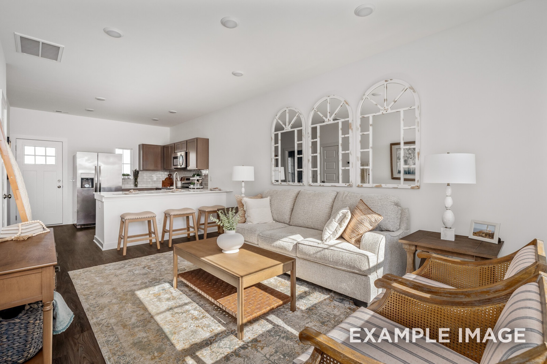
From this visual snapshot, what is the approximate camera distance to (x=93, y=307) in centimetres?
243

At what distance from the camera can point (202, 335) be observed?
2.00 metres

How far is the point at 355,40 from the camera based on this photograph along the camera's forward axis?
2980 mm

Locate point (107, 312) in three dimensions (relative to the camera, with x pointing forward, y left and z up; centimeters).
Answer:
(234, 143, -112)

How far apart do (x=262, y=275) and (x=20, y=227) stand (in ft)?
6.19

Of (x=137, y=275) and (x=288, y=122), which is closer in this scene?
(x=137, y=275)

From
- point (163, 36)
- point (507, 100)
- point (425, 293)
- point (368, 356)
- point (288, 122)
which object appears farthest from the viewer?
point (288, 122)

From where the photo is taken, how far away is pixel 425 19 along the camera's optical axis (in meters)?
2.62

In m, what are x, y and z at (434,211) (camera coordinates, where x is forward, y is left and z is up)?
(2.87, -1.71, -0.31)

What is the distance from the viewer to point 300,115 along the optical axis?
167 inches

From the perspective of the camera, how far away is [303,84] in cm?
424

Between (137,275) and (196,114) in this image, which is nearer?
(137,275)

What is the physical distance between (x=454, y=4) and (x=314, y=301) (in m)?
2.96

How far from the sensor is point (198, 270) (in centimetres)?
289

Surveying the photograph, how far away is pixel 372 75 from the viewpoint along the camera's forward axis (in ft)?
11.1

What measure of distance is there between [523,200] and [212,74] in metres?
3.88

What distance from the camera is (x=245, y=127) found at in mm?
5309

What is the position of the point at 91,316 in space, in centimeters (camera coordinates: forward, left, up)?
(227, 153, -113)

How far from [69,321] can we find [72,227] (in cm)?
549

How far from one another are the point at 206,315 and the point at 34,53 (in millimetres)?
3614

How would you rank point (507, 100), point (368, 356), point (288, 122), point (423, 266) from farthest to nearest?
1. point (288, 122)
2. point (507, 100)
3. point (423, 266)
4. point (368, 356)

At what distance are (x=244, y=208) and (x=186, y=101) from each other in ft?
8.87

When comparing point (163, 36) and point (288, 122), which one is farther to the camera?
point (288, 122)
